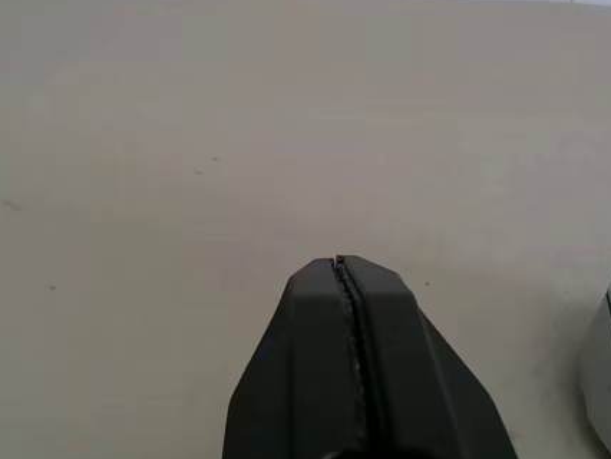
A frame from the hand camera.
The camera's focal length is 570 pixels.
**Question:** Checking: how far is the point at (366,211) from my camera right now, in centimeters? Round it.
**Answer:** Somewhere near 24cm.

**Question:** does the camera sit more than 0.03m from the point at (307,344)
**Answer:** yes

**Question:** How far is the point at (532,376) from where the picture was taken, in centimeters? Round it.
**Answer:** Roughly 17cm from the viewpoint.

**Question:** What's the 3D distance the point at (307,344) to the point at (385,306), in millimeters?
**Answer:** roughly 12mm

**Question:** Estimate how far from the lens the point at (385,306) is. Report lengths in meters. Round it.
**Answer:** Approximately 0.07m.

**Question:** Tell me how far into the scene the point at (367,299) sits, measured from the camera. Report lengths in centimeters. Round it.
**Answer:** Close to 7cm.

